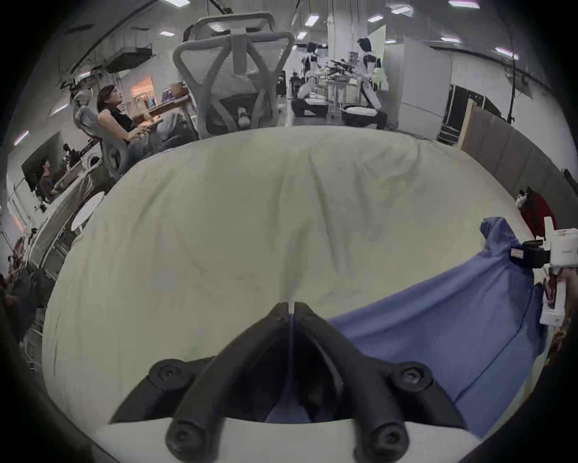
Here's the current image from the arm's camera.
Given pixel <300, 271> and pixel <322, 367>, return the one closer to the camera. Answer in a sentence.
In the depth comparison of pixel <300, 271> and pixel <322, 367>, the closer one is pixel <322, 367>.
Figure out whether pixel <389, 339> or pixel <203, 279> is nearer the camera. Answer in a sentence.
Looking at pixel <203, 279> and pixel <389, 339>, what sits nearer the lens is pixel <389, 339>.
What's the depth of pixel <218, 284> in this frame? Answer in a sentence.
In this image, the depth of pixel <218, 284> is roughly 202mm.
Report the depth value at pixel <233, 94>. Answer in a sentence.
From the viewpoint of this photo, pixel <233, 94> is 599mm away.
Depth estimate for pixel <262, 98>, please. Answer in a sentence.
Relative to the camera, pixel <262, 98> sits at a depth of 675mm.
